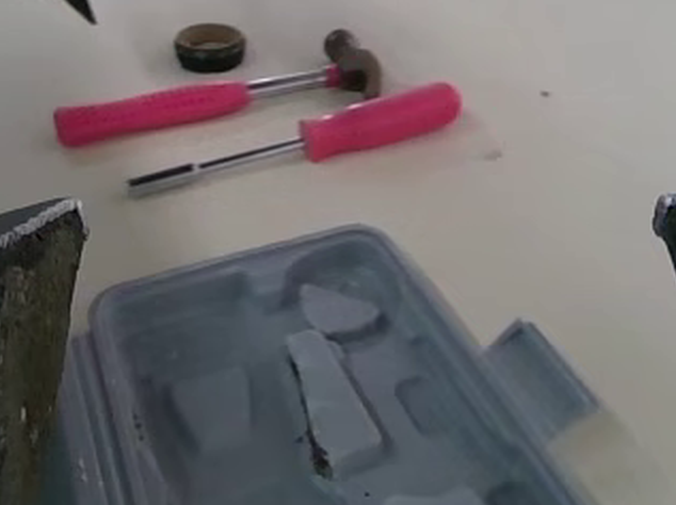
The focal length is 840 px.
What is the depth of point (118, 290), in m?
0.31
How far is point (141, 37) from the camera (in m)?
0.52
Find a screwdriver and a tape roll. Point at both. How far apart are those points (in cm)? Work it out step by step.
Screwdriver: pixel (389, 120), depth ≈ 40.6 cm
Tape roll: pixel (210, 45), depth ≈ 47.6 cm
Gap in the image plane ≈ 10.5 cm
Depth gap = 47.6 - 40.6 = 7.0 cm
Distance = √(gap in the image plane² + depth gap²) = √(10.5² + 7.0²) = 12.6 cm
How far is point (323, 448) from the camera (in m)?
0.26
